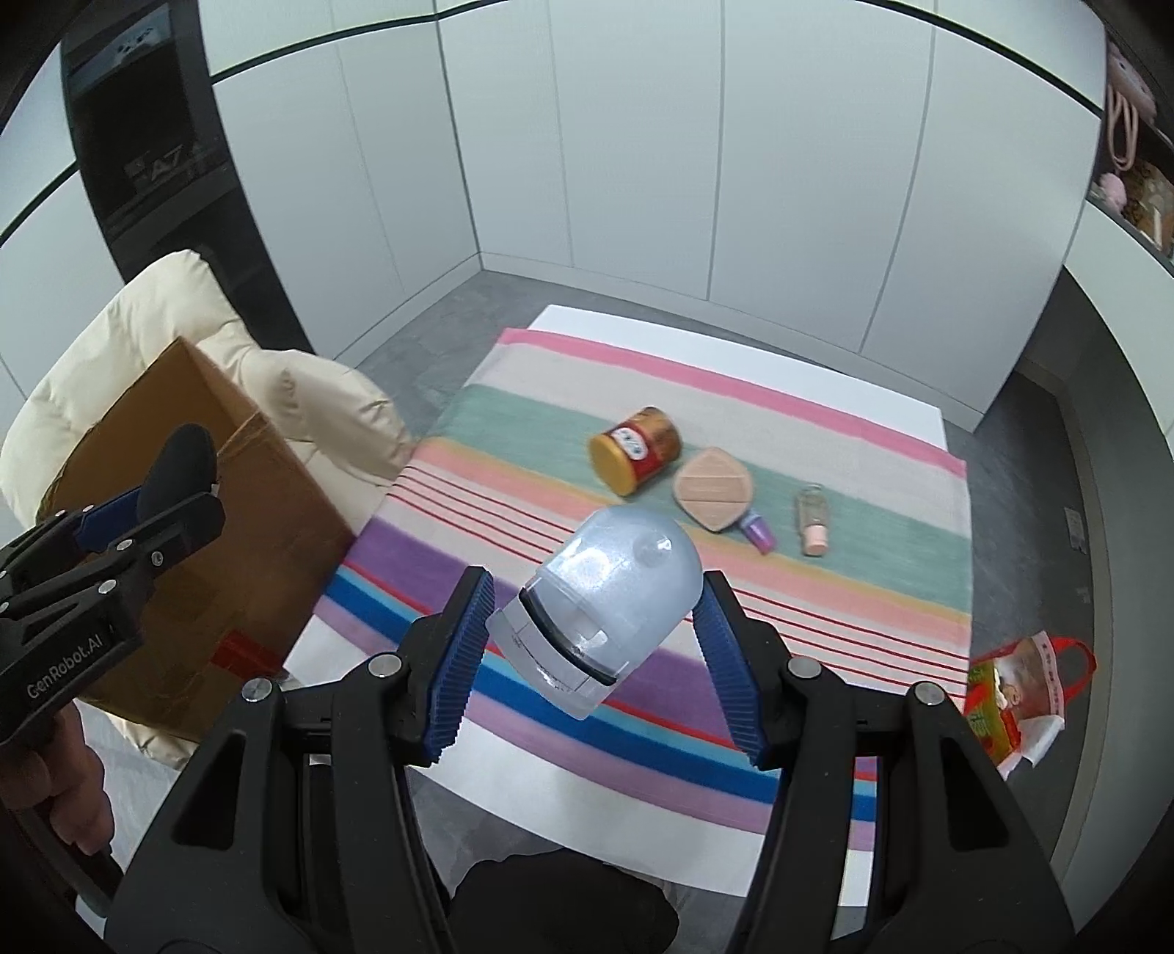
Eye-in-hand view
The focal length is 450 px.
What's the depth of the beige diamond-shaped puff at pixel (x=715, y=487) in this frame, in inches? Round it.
About 14 inches.
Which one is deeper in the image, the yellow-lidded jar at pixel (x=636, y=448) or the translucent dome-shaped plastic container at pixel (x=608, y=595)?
The yellow-lidded jar is the farther one.
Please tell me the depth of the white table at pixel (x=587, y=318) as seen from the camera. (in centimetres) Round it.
It's 57 centimetres away.
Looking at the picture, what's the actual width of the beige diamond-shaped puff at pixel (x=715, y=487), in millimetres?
Approximately 64 millimetres.
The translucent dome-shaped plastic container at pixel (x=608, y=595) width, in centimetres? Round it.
I'd estimate 4 centimetres.
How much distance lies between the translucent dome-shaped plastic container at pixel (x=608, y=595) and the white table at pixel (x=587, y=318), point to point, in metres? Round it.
The distance is about 0.52 metres.
